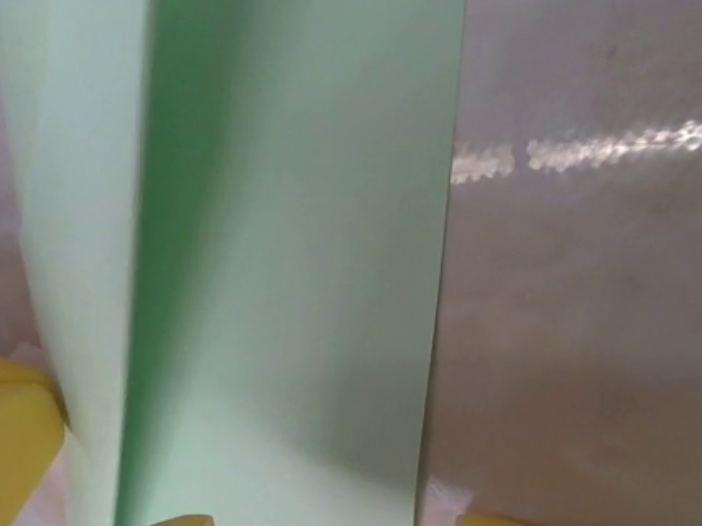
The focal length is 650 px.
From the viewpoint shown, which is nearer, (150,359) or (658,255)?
(658,255)

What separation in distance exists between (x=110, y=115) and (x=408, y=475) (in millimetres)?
78

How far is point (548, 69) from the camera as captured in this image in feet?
0.23

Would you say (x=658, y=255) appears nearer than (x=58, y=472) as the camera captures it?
Yes

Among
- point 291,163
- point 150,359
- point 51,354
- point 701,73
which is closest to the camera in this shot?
point 701,73

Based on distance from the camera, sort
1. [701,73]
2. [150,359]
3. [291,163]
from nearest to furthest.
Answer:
[701,73], [291,163], [150,359]

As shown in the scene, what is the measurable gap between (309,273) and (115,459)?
0.07m

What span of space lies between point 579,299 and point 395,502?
43mm

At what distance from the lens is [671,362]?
0.229ft

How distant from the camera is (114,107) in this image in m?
0.11

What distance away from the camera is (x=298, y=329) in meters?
0.10

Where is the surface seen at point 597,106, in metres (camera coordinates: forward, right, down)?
(0.069, 0.026, -0.016)

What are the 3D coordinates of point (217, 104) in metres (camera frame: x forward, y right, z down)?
(0.098, -0.020, -0.024)

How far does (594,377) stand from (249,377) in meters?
0.06

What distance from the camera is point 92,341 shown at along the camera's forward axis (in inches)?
5.16

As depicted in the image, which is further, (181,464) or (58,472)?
(58,472)

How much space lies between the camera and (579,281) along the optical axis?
2.90 inches

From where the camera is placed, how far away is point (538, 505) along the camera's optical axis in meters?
0.08

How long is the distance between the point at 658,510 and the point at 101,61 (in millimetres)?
107

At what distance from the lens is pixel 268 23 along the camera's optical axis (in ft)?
0.29

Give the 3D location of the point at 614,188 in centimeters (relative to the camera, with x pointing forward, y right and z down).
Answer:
(7.0, 2.8, -0.8)

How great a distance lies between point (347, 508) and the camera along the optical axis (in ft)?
0.33
